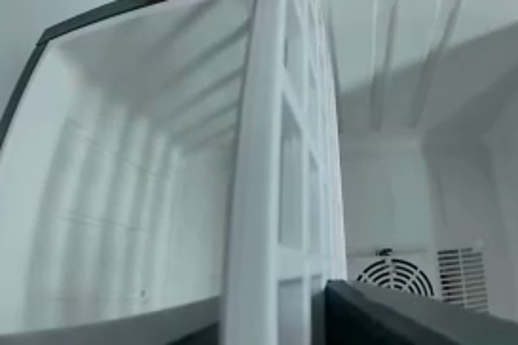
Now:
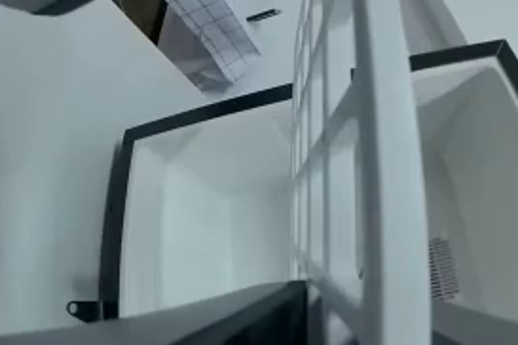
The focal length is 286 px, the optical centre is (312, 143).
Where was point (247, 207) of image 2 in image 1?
[206, 172]
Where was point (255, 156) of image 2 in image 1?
[219, 87]
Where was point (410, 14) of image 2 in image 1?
out of view
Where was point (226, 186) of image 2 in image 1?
[180, 138]
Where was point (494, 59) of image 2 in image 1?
out of view
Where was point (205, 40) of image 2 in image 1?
out of view
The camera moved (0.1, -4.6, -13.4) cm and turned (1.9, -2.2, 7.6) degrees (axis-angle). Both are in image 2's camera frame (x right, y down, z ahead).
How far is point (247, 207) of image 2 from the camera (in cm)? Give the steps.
Match in image 1: (206, 172)
Lens distortion: small
Without the rotation = (206, 172) rotated by (-1.9, 2.2, -7.6) degrees = (223, 194)
Disparity in x = 223 - 247 = -24 px
Pixels from centre = 223 - 312 = -89 px
Depth = (focal length × move right - pixels from centre × move ahead) / disparity = (286 × 0.1 - (-89) × (-13.4)) / (-24) = (28.6 - 1192.6) / (-24) = -1164 / (-24) = 48.5 cm
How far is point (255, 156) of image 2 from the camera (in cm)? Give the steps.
Match in image 1: (219, 87)
Lens distortion: small
Without the rotation = (219, 87) rotated by (-1.9, 2.2, -7.6) degrees = (226, 109)
Disparity in y = 109 - 156 = -47 px
Pixels from centre = 109 - 143 = -34 px
Depth = (focal length × move down - pixels from centre × move ahead) / disparity = (286 × (-4.6) - (-34) × (-13.4)) / (-47) = (-1315.6 - 455.6) / (-47) = -1771.2 / (-47) = 37.7 cm
